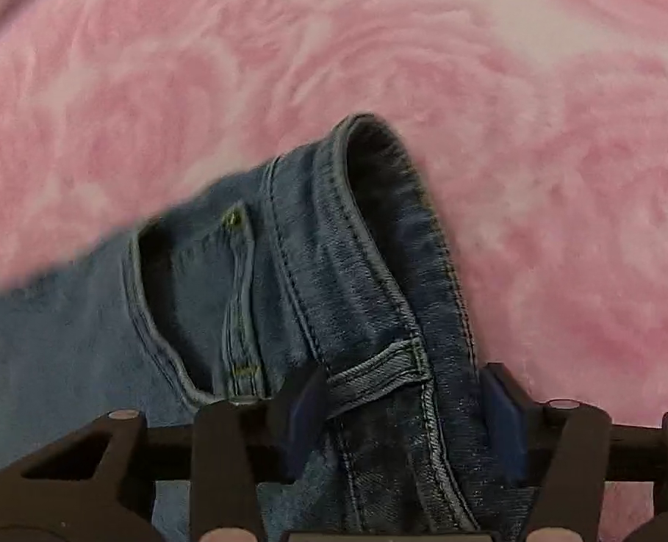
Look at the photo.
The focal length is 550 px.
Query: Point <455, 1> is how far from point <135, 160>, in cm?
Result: 17.4 centimetres
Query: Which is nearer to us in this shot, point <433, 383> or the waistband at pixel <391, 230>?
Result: point <433, 383>
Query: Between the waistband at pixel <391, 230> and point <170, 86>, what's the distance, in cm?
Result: 18.4 centimetres
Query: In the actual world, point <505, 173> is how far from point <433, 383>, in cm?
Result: 8.1 centimetres
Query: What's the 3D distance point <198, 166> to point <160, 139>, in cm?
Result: 3.8 centimetres
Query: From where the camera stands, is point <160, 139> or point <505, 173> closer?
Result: point <505, 173>
